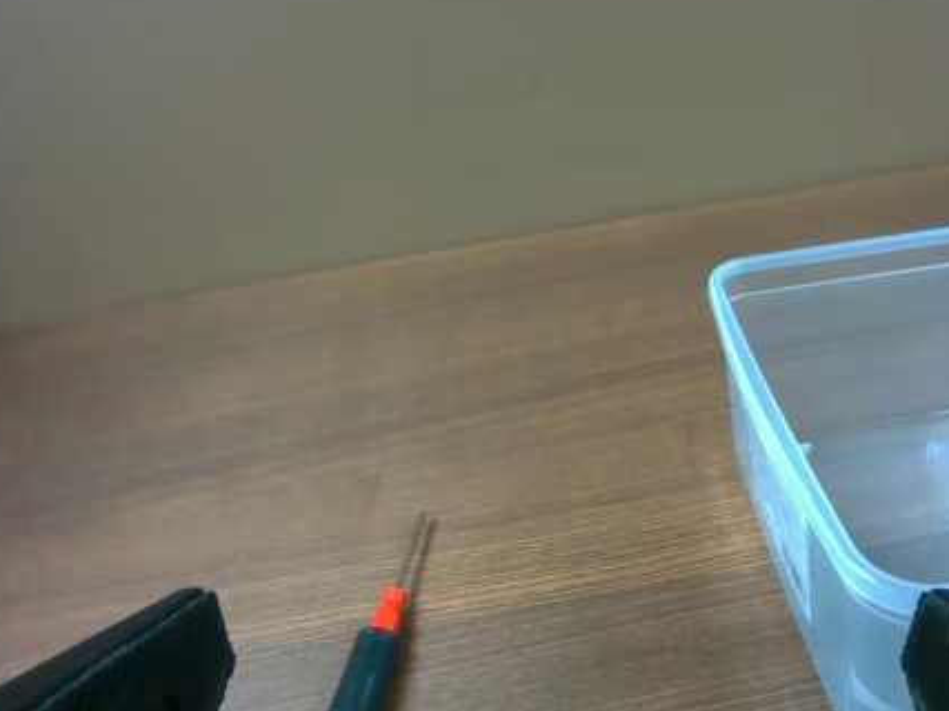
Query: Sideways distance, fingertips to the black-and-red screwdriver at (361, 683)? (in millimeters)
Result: left: 78 millimeters
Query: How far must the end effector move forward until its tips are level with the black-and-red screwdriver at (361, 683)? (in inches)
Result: around 4.6 inches
